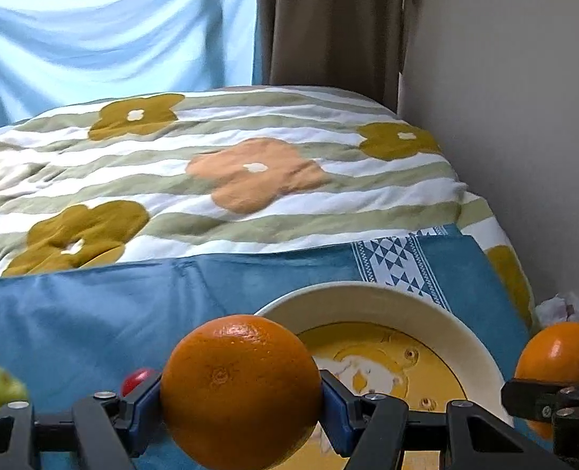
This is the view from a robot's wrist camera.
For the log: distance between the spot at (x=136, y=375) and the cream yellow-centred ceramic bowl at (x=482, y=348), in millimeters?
246 millimeters
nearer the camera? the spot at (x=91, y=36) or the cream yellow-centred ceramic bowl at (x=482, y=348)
the cream yellow-centred ceramic bowl at (x=482, y=348)
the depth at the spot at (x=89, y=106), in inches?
44.0 inches
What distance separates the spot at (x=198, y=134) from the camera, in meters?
0.972 meters
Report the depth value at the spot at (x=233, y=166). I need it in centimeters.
85.1 centimeters
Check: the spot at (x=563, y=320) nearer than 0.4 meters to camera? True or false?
false
